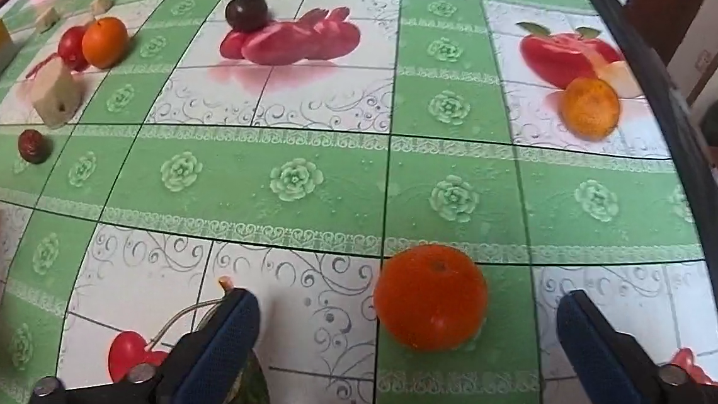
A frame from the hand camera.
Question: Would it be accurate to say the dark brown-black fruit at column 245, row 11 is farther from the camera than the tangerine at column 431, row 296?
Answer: yes

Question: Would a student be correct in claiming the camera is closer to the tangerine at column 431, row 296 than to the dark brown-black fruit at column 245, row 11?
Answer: yes

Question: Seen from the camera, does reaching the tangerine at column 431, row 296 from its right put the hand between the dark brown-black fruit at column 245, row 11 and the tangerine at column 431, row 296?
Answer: no

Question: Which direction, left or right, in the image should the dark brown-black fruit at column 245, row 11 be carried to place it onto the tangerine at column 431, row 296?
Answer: right

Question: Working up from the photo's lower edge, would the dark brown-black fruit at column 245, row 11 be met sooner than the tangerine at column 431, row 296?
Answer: no

